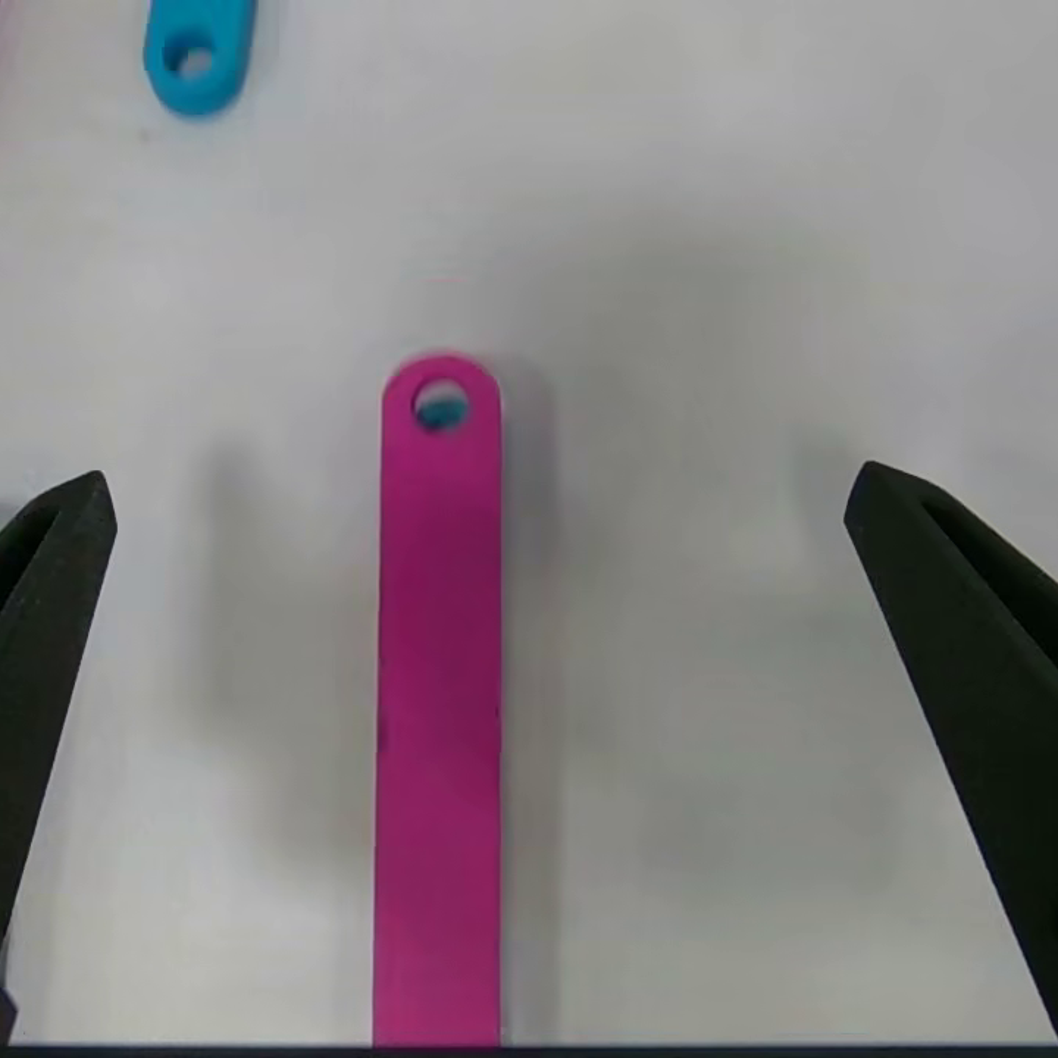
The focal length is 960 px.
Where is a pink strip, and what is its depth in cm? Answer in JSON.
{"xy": [437, 707], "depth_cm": 14.9}
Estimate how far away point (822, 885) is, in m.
0.149
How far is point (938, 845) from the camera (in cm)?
14.8
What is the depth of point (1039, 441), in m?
0.155
